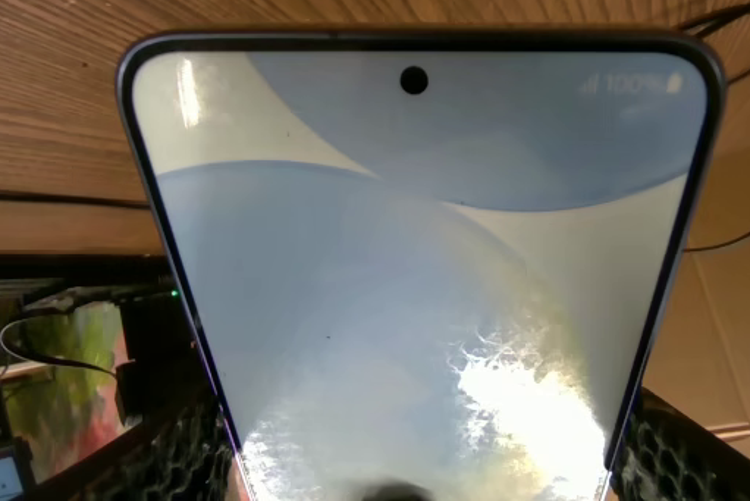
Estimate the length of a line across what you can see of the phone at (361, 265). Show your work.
Real span ~ 7.7 cm
Endpoints: (173, 267), (675, 264)
Span in the image = sqrt((675 - 173)**2 + (267 - 264)**2) = 502 px
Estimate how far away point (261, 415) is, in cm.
8.9
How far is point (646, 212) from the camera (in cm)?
6.8
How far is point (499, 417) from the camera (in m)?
0.088
